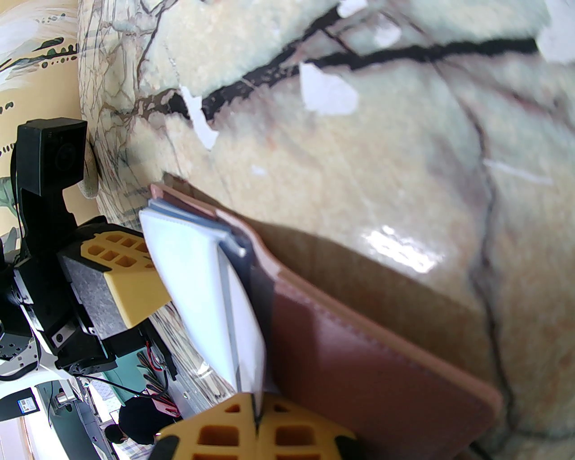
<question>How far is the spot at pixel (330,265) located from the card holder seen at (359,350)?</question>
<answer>21 mm</answer>
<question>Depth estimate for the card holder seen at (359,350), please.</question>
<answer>59 mm</answer>
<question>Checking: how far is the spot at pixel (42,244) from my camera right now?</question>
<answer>159 mm</answer>
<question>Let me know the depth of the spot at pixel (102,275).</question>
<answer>138 mm</answer>
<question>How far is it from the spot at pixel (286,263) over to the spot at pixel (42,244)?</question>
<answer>169 mm</answer>
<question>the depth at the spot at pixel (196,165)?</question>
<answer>111 mm</answer>
